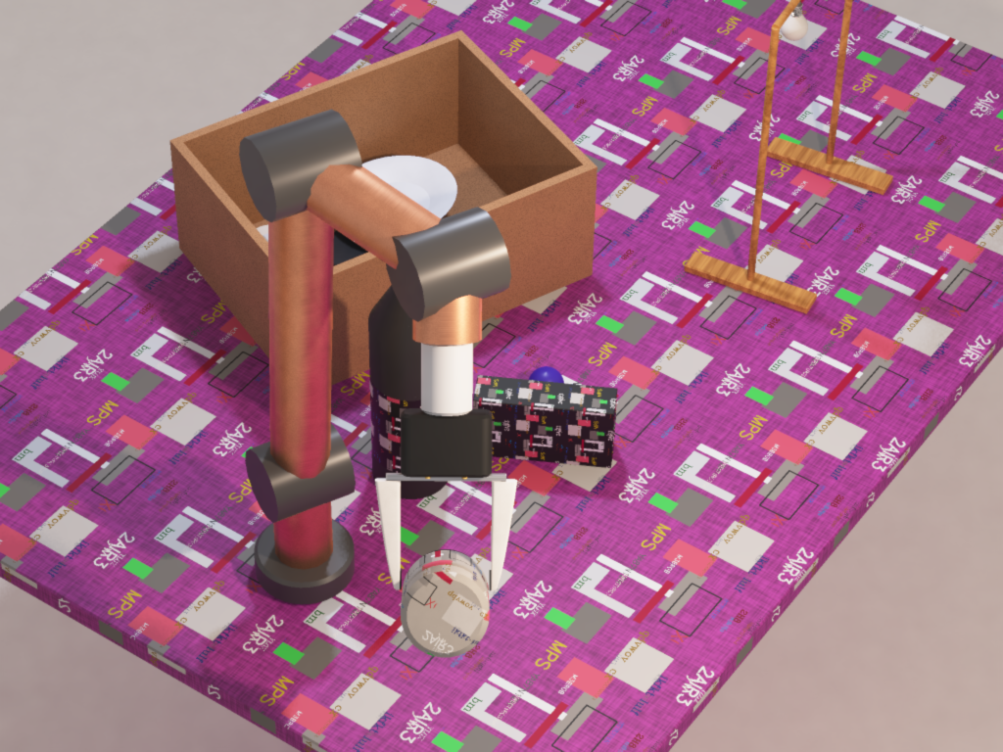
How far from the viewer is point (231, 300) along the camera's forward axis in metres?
3.397

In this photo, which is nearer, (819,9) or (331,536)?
(331,536)

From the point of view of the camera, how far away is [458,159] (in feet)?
11.851

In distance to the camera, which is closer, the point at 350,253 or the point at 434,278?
the point at 434,278

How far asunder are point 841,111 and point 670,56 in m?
0.241

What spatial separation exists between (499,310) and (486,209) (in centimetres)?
16.5

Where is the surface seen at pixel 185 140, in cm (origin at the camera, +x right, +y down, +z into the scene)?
(-36.9, -27.5, 337.3)

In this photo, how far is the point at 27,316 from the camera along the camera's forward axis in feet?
11.168

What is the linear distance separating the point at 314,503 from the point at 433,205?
0.587 meters

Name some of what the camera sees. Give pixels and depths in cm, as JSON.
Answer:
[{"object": "bulb", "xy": [795, 24], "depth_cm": 323.9}, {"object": "jar", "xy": [445, 603], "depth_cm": 265.6}]

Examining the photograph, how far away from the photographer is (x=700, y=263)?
3467 millimetres

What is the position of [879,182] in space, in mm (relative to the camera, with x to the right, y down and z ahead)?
(467, -239, 3577)

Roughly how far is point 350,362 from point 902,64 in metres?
0.912

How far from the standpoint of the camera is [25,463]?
3235 millimetres

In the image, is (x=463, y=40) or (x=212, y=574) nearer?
(x=212, y=574)

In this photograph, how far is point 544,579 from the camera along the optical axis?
312.3 centimetres

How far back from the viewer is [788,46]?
378.6 cm

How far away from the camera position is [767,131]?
3.284m
